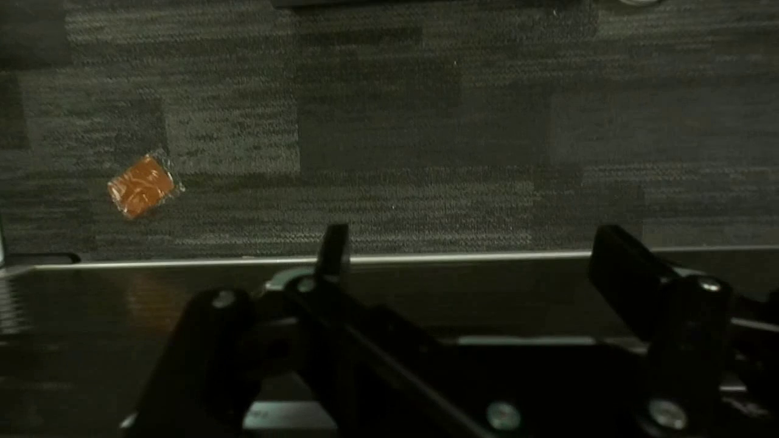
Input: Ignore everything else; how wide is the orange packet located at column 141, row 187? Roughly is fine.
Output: 4 inches.
